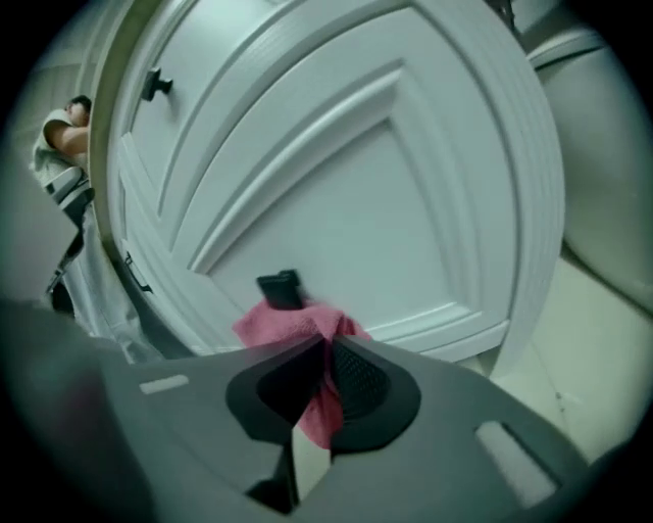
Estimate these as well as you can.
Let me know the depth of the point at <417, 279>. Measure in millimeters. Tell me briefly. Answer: The camera is separated from the point at <417, 279> by 91 millimeters.
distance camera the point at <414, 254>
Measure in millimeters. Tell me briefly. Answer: Measured from the camera, the point at <414, 254> is 83 millimeters away.
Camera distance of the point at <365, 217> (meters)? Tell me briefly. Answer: The point at <365, 217> appears at a camera distance of 0.078 meters.
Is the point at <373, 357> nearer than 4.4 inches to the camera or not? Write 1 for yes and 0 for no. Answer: 1
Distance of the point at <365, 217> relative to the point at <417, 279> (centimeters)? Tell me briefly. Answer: The Euclidean distance from the point at <417, 279> to the point at <365, 217> measures 5.4 centimeters.
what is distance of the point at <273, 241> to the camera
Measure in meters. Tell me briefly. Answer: Measured from the camera, the point at <273, 241> is 0.100 meters away.
